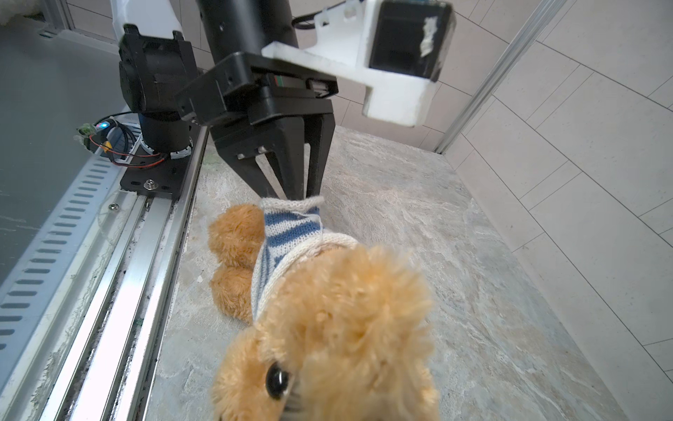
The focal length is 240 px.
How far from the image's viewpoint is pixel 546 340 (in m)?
0.443

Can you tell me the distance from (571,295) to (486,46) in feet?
2.015

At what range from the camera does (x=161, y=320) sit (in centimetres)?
25.3

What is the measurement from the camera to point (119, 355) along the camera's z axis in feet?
0.733

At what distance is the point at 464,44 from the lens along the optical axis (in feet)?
2.078

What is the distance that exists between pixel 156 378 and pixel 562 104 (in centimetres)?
88.1

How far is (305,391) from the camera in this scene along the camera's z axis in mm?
71

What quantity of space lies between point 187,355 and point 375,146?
608 mm

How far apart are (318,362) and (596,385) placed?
2.083 ft

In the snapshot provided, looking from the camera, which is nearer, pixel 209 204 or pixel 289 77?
pixel 289 77

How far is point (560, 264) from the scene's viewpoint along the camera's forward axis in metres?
0.524

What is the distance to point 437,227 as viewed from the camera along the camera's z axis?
537 mm

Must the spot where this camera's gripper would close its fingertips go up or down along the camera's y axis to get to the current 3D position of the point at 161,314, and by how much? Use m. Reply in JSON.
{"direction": "down", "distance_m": 0.038}

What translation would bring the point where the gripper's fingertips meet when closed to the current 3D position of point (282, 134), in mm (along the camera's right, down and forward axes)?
(-24, -100, 44)

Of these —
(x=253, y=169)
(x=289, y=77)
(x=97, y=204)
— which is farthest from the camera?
(x=97, y=204)

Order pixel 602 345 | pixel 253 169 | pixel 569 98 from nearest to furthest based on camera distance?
pixel 253 169 → pixel 602 345 → pixel 569 98

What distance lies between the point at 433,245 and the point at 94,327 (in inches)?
20.58

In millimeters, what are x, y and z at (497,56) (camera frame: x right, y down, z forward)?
(484, -444, 662)

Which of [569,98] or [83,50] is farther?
[569,98]

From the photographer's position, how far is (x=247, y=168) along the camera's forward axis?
6.68 inches

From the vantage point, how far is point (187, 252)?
0.305 metres

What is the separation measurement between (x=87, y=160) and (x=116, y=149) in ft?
0.118

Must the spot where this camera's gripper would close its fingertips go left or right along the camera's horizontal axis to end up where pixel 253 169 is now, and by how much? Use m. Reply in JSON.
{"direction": "left", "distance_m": 0.051}

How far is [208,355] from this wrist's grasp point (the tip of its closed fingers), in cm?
21.0

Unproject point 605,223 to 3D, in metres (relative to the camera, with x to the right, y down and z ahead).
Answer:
(0.558, -0.007, 0.469)

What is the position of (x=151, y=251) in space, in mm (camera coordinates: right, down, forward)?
(-211, 29, 290)

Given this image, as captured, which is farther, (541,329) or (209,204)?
(541,329)
